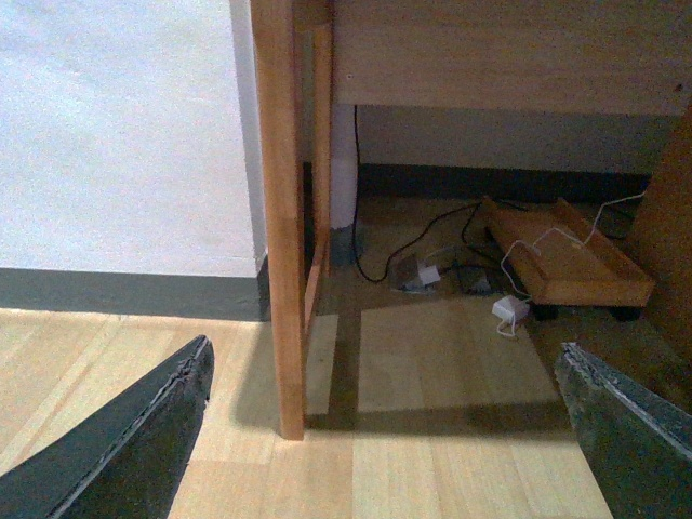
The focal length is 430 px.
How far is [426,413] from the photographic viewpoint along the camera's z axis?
70.6cm

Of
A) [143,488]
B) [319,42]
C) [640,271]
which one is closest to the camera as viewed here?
[143,488]

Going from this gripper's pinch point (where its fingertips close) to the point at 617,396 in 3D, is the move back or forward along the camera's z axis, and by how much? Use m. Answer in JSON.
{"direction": "back", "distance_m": 0.020}

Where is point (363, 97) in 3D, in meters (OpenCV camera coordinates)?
(0.033, -0.306, 0.786)

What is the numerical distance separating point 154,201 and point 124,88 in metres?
0.20

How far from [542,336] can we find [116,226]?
2.822ft

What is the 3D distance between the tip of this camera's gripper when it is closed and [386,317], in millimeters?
811

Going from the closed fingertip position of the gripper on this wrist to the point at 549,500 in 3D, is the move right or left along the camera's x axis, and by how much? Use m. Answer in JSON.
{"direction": "right", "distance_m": 0.266}

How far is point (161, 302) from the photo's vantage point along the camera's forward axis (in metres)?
0.93

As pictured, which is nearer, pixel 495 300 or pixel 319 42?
pixel 319 42

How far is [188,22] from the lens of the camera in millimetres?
596

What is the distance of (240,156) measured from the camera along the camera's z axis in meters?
0.72

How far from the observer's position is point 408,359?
81.1cm

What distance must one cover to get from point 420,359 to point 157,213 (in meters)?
0.56

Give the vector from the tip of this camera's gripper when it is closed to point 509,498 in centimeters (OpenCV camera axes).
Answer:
(21.2, 29.3, 47.5)

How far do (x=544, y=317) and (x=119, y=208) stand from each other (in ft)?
2.84

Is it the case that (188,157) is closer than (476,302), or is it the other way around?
(188,157)

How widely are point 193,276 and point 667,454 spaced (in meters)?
0.90

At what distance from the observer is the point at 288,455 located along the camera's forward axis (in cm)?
63.4

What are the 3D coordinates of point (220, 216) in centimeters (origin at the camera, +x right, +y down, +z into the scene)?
(-23.3, -9.1, 80.1)

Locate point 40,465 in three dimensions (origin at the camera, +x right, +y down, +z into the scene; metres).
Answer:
(-0.045, 0.029, 0.063)

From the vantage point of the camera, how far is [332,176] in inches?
35.08

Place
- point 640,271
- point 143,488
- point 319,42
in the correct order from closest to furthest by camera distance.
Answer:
point 143,488, point 319,42, point 640,271

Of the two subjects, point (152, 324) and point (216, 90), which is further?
point (152, 324)

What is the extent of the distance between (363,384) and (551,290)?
16.19 inches

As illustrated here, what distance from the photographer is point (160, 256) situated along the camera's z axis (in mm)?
858

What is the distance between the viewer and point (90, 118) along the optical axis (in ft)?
2.20
